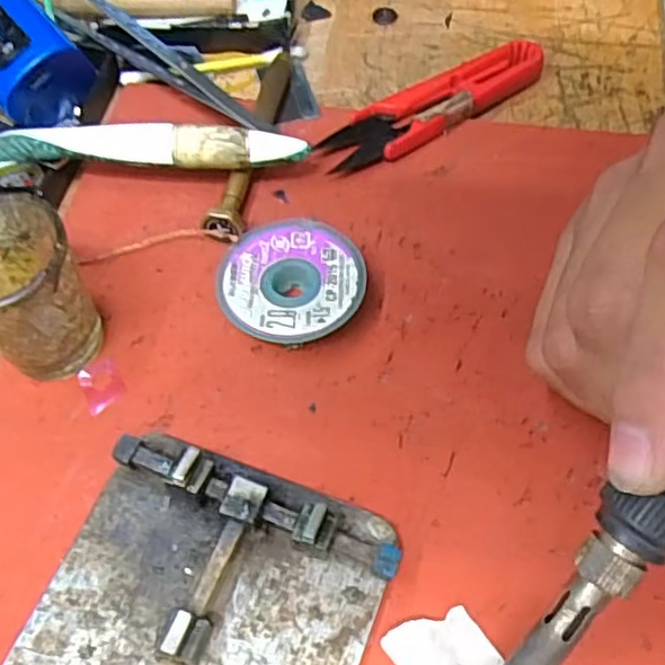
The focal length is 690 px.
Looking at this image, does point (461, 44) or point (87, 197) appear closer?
point (87, 197)

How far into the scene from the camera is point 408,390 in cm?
20.6

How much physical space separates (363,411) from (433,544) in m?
0.042

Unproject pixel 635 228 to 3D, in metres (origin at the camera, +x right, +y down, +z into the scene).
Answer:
(0.064, -0.022, 0.148)

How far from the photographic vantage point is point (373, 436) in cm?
20.0

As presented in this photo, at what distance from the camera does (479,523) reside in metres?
0.186

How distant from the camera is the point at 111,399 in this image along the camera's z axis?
0.207m

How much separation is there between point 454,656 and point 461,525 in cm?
3.3

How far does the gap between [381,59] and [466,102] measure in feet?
0.164

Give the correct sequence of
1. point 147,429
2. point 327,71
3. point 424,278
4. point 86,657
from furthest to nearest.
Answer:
point 327,71
point 424,278
point 147,429
point 86,657

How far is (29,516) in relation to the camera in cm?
19.0

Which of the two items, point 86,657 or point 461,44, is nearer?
point 86,657

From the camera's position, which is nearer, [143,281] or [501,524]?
[501,524]

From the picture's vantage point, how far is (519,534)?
0.185m

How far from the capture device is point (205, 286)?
22.7cm

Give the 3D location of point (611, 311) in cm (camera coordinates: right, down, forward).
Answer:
(5.8, -0.4, 14.4)

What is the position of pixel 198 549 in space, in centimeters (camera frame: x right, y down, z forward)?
(-3.5, 5.7, 18.1)

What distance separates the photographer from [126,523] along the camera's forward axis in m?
0.185

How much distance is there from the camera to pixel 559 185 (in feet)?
0.801

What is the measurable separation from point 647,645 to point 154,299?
16.9 centimetres

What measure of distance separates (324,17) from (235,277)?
0.151m

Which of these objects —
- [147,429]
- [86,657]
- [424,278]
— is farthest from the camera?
[424,278]

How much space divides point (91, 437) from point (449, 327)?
112 mm
